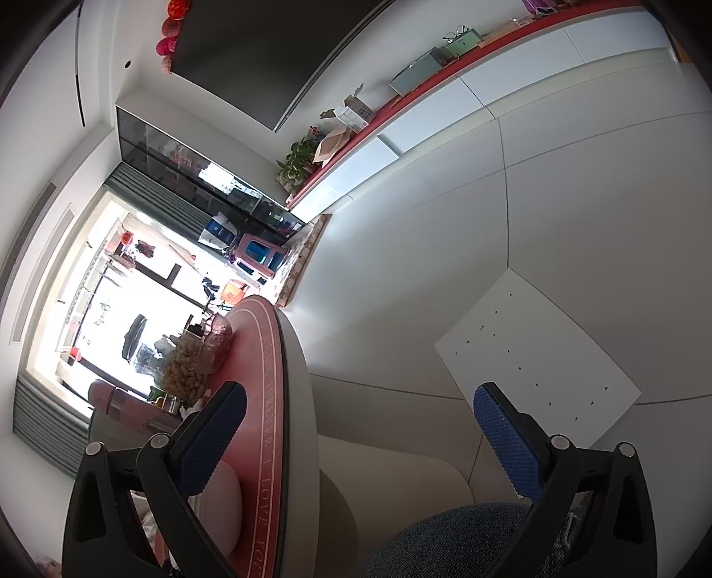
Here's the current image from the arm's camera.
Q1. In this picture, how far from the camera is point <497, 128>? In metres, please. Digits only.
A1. 0.88

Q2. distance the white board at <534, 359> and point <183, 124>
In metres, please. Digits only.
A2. 2.62

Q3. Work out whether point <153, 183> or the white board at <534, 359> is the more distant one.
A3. point <153, 183>

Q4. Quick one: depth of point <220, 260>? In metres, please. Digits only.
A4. 2.48

